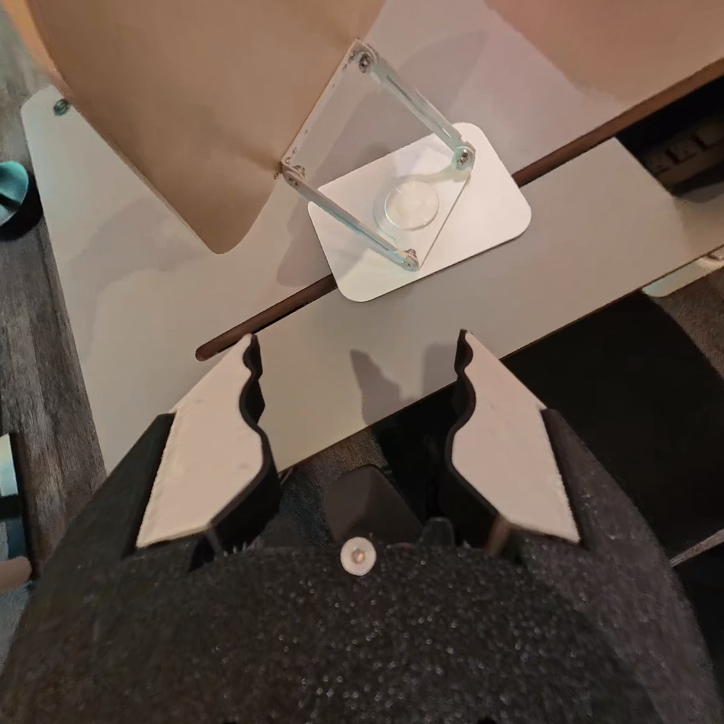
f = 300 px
[request] What's the range from the camera to pixel 454,418?
A) 25 cm
B) 73 cm
C) 42 cm
D) 14 cm
[reply] C
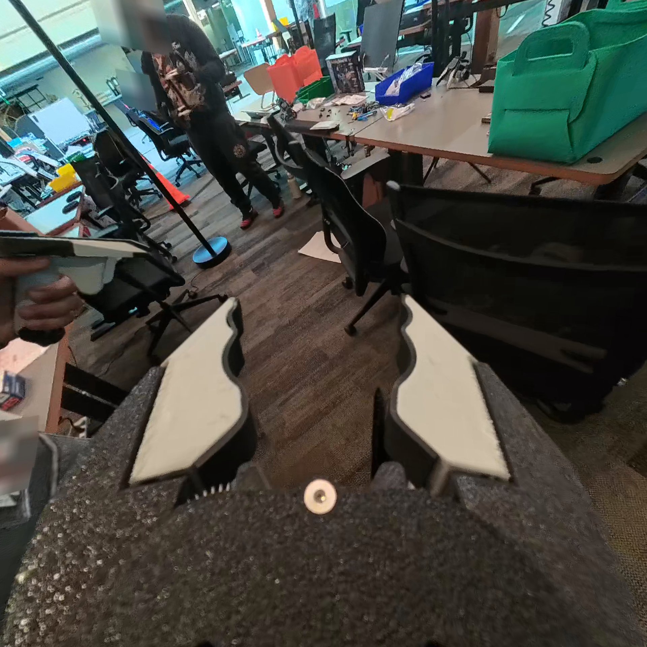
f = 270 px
[request] What's the range from the camera to pixel 548,143?
A) 119 cm
B) 84 cm
[reply] B
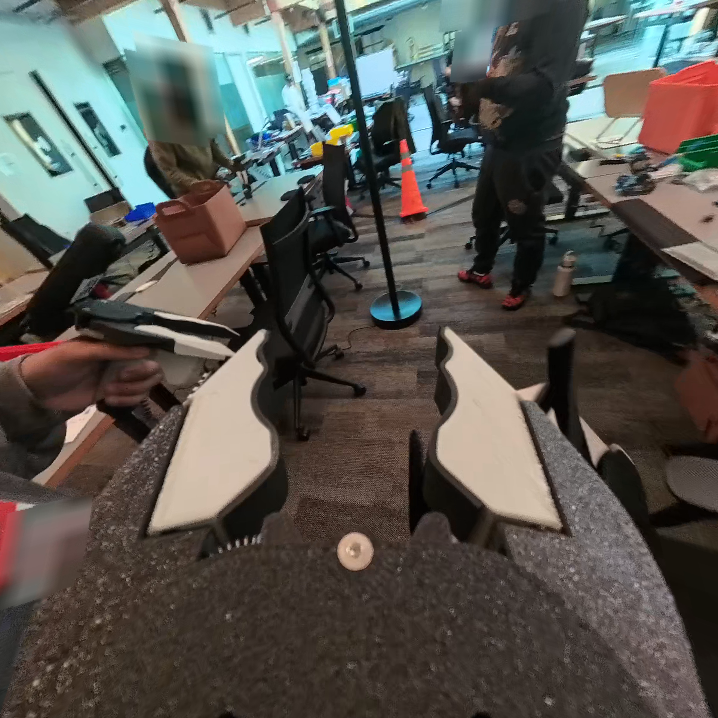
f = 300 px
[request] What's the range from the camera to pixel 513,126?
A) 90 cm
B) 330 cm
C) 138 cm
D) 214 cm
[reply] C
